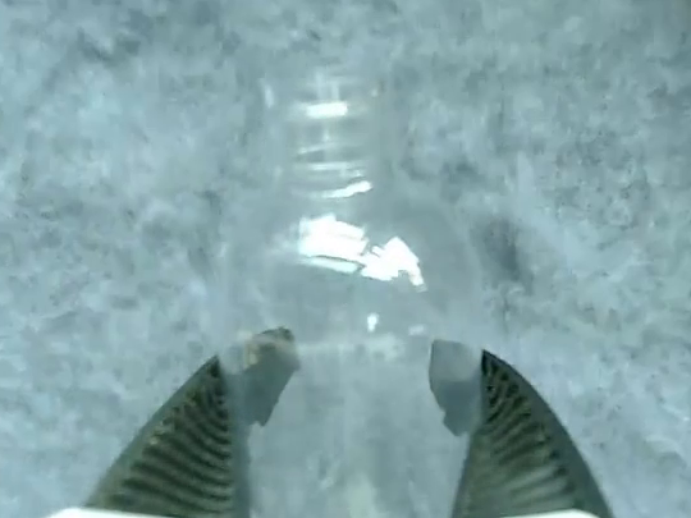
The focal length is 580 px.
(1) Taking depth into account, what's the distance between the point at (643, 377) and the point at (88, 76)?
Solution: ~17.4 cm
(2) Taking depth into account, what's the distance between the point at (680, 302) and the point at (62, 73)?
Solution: ~18.4 cm
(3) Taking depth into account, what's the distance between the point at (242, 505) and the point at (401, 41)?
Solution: ~12.5 cm
